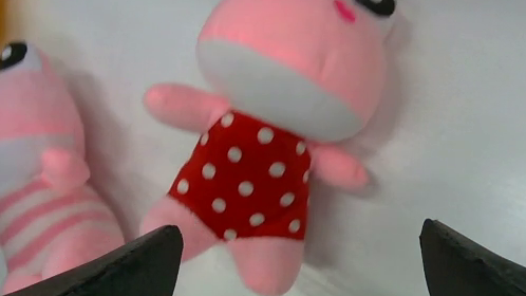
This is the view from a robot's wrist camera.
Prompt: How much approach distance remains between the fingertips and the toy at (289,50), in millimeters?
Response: ~95 mm.

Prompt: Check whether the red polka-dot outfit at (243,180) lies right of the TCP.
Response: Nope.

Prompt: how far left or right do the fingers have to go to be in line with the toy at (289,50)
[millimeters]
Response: Left by 6 mm.

